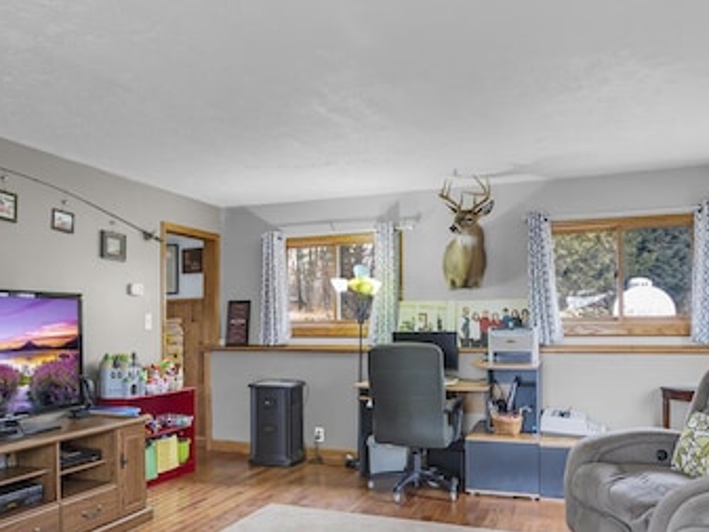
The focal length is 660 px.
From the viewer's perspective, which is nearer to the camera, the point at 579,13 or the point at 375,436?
the point at 579,13

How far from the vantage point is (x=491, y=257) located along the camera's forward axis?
541cm

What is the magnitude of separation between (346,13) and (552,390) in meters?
3.58

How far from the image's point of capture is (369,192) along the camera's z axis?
5706 millimetres

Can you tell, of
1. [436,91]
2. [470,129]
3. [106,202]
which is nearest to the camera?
[436,91]

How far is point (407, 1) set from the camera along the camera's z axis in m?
2.36

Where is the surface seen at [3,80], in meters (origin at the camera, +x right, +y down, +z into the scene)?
(-1.60, -0.84, 2.93)

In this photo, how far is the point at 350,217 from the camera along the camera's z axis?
19.2 feet

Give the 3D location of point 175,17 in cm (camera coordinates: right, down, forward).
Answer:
(-65, -88, 239)

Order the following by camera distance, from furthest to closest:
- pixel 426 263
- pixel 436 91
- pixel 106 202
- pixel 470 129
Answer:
pixel 426 263 > pixel 106 202 > pixel 470 129 > pixel 436 91

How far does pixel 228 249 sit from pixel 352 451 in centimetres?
219

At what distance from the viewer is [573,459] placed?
3.62 m

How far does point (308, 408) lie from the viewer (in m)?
5.74

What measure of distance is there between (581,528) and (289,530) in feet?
5.16

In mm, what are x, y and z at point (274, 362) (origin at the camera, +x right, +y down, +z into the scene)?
(-731, 880, 5861)

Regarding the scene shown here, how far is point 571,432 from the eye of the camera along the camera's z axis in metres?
4.79

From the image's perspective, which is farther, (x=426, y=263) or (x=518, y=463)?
(x=426, y=263)

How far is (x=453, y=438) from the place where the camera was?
4.53 m

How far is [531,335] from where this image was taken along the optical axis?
480 cm

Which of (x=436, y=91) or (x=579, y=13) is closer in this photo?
(x=579, y=13)

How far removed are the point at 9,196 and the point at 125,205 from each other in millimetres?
1092

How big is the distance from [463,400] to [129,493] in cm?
260

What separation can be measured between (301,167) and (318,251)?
146cm
